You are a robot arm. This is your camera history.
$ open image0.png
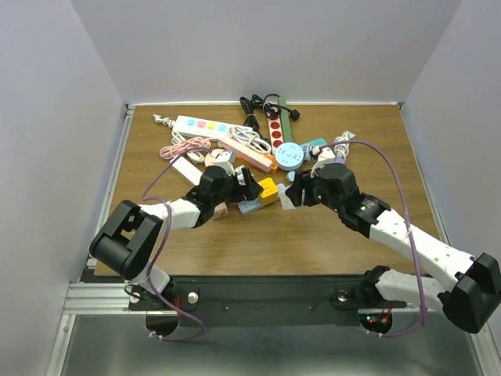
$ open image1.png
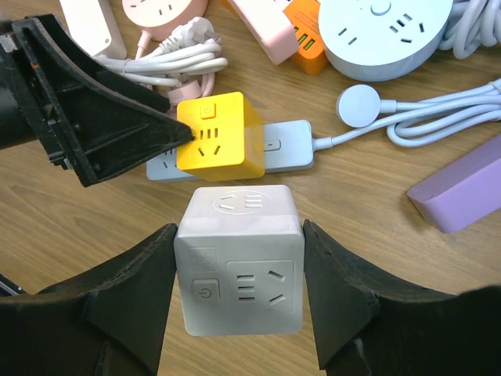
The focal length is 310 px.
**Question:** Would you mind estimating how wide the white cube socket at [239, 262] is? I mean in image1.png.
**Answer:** 5.6 centimeters.

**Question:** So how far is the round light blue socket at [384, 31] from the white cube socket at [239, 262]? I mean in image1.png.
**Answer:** 21.7 centimeters.

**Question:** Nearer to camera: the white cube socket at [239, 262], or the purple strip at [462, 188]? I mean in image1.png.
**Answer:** The white cube socket.

